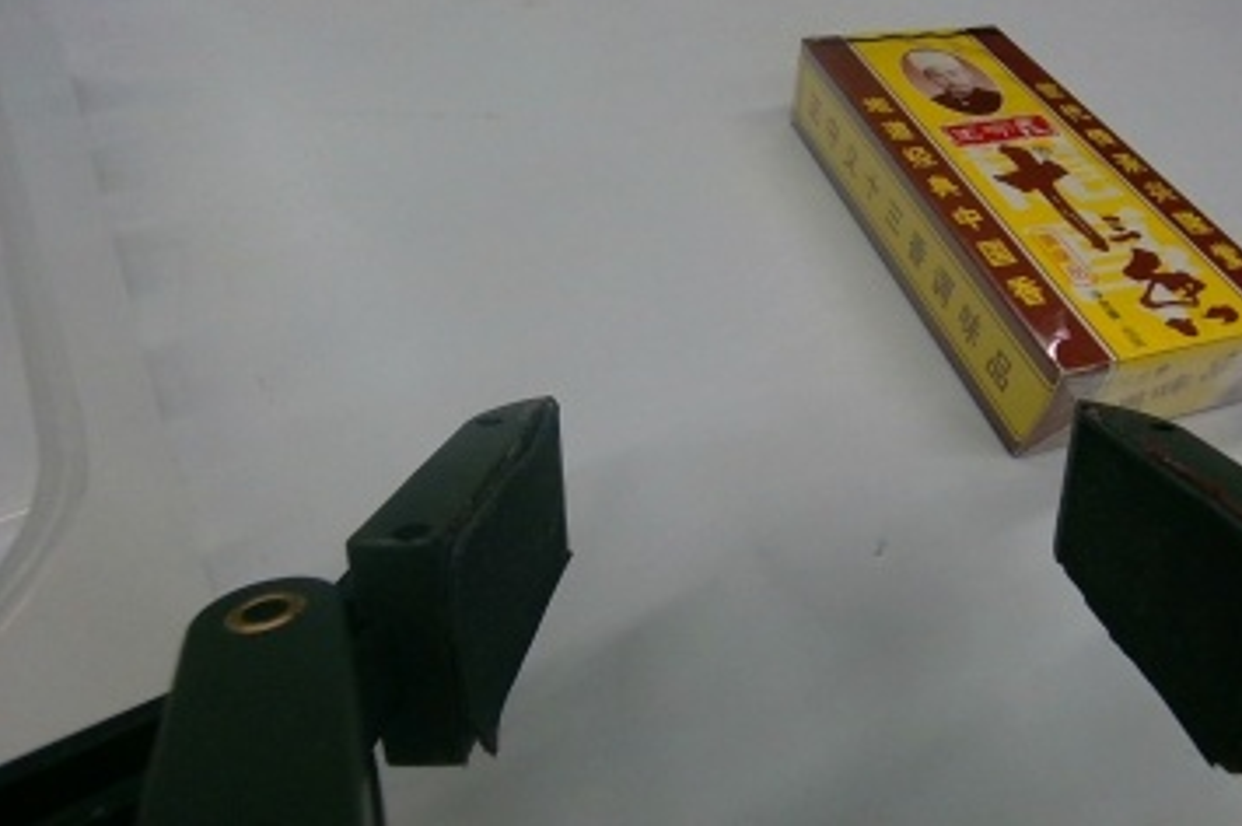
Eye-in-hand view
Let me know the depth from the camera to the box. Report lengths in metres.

Roughly 0.139 m.

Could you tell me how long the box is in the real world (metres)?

Roughly 0.122 m.

